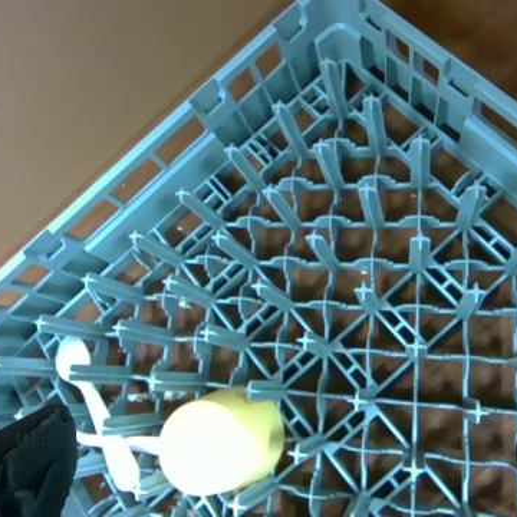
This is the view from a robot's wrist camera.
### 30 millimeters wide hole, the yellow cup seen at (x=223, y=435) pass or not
No

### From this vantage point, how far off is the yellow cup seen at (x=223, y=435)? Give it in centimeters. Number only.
29.4

